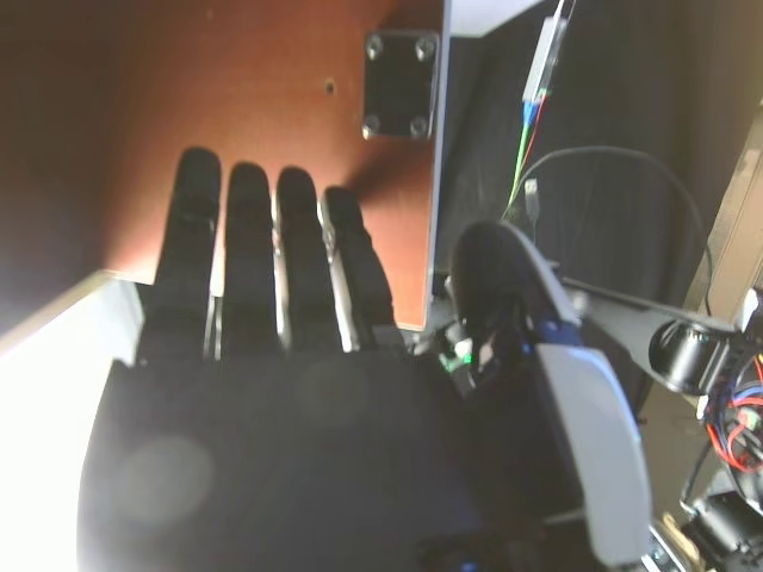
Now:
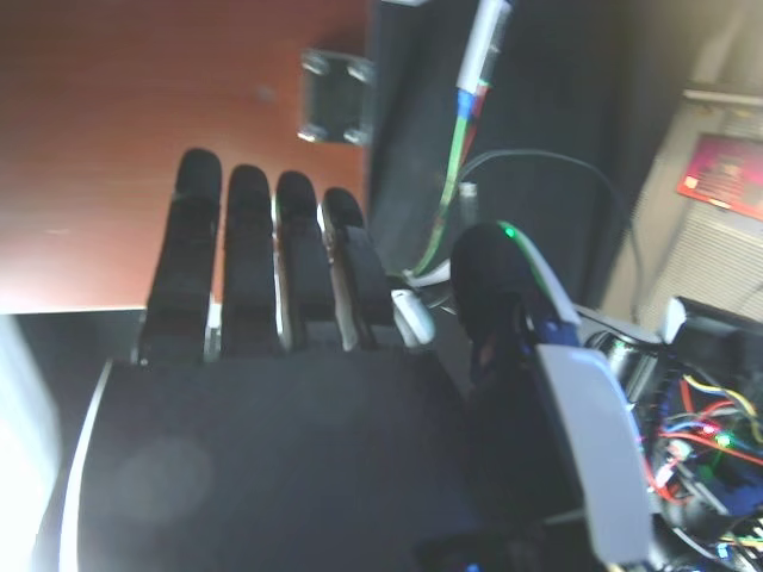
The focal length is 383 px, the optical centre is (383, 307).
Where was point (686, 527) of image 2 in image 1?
[757, 495]
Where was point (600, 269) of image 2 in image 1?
[680, 284]
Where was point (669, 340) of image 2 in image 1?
[743, 327]
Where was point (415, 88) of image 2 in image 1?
[482, 108]
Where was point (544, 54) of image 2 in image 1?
[608, 68]
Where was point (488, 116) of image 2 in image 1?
[553, 130]
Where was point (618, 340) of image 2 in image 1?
[690, 329]
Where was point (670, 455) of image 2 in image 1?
[738, 424]
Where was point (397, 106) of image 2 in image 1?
[465, 126]
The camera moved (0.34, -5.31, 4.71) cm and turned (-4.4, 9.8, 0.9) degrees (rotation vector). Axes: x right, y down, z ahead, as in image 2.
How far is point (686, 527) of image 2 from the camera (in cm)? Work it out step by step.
In image 1: (757, 495)
Lens distortion: too large to triangulate
Estimated depth ~ 28.8 cm
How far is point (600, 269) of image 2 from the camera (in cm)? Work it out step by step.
In image 1: (680, 284)
Lens distortion: too large to triangulate
Estimated depth ~ 121.3 cm
